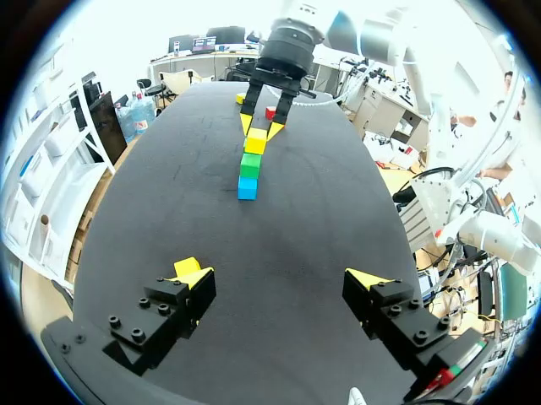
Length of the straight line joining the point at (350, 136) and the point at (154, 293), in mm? about 603 millimetres
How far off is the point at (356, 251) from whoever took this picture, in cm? about 29 centimetres
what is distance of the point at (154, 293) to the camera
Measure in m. about 0.06 metres
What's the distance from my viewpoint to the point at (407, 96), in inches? about 76 inches
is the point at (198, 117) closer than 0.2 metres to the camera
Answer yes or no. no
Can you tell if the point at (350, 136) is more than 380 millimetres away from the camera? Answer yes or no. yes
